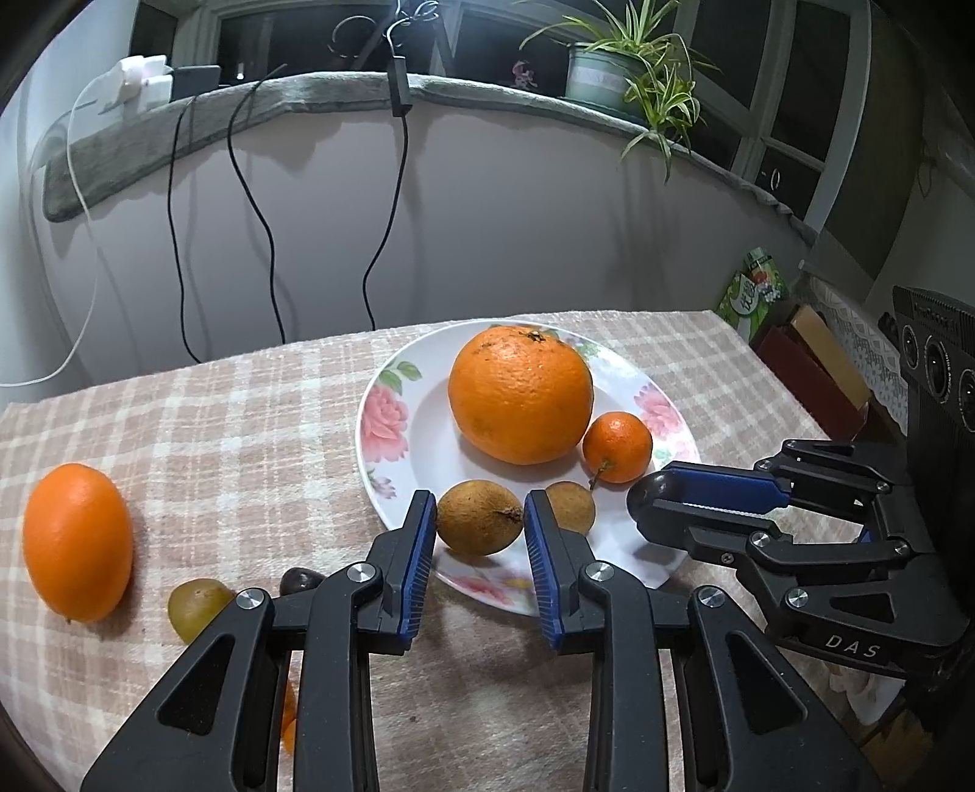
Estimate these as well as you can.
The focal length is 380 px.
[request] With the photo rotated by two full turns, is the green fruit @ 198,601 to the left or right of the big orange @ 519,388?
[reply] Left.
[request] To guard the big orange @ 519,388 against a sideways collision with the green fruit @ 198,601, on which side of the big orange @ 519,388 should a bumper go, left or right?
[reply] Left.
